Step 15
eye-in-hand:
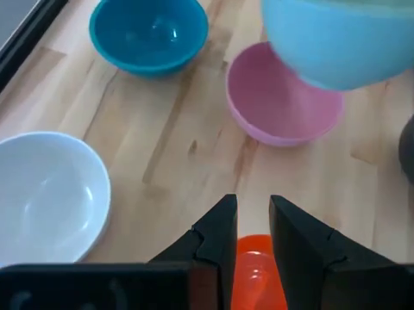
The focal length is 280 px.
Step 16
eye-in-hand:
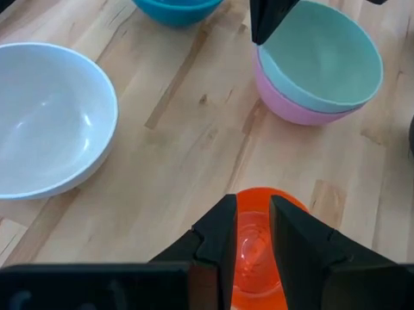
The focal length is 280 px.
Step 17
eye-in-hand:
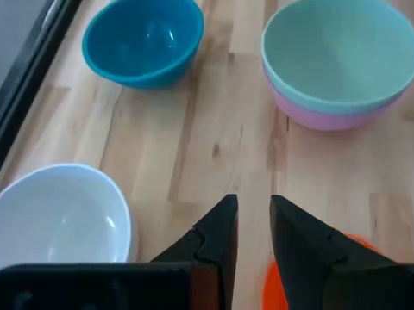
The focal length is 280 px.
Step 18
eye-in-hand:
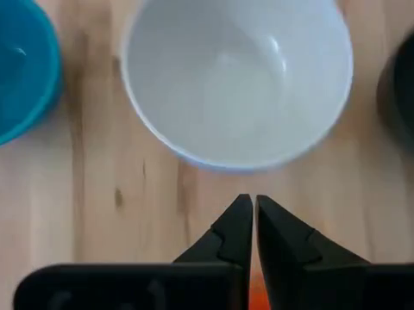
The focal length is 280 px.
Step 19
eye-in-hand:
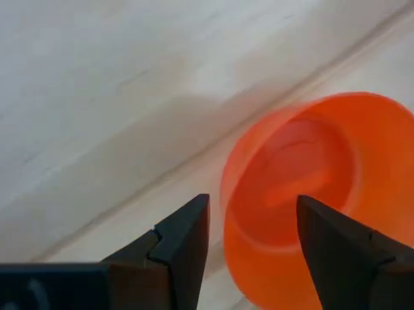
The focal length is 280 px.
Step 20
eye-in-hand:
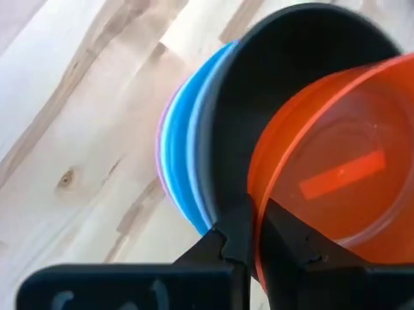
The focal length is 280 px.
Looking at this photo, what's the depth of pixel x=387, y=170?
14.1 centimeters
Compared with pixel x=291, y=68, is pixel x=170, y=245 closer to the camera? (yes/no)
no
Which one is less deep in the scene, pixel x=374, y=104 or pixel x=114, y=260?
pixel x=374, y=104
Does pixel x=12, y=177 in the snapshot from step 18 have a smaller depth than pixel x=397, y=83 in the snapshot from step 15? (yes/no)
yes
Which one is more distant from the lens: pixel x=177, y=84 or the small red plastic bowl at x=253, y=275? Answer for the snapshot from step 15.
pixel x=177, y=84
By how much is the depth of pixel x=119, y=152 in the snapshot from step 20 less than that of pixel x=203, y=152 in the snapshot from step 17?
7.0 centimeters
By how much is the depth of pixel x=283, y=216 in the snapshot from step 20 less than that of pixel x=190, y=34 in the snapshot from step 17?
28.1 centimeters
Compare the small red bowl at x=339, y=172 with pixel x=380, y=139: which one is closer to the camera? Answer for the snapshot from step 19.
pixel x=380, y=139
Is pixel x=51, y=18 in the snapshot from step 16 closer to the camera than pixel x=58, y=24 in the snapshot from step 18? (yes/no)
no
